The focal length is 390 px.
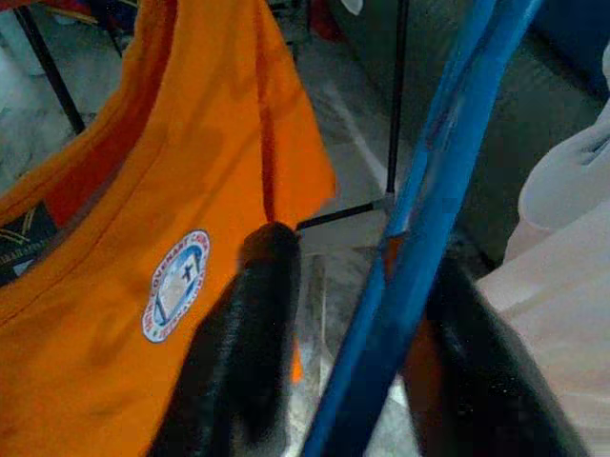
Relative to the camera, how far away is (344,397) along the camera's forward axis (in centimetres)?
6.2

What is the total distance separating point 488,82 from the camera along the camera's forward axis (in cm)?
7.4

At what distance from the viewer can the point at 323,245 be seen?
823 millimetres

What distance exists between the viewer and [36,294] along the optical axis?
13.8 cm

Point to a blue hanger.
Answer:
[419,220]

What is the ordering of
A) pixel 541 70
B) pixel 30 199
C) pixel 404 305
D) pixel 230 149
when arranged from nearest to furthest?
pixel 404 305 → pixel 30 199 → pixel 230 149 → pixel 541 70

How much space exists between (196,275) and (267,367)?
185 millimetres

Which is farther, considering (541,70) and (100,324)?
(541,70)

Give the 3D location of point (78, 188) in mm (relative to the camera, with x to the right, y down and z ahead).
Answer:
(-86, -13, 146)

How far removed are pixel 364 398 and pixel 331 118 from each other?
955 millimetres

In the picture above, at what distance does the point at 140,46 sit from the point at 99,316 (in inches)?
4.38

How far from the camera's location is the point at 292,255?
0.286 feet

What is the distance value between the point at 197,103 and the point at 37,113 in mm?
994

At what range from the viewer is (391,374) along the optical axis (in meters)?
0.06

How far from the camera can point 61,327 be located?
0.482 ft

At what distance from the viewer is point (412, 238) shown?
0.07 metres

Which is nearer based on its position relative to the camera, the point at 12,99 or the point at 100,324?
the point at 100,324

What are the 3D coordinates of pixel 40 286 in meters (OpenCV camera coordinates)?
(-0.094, 0.022, 0.137)
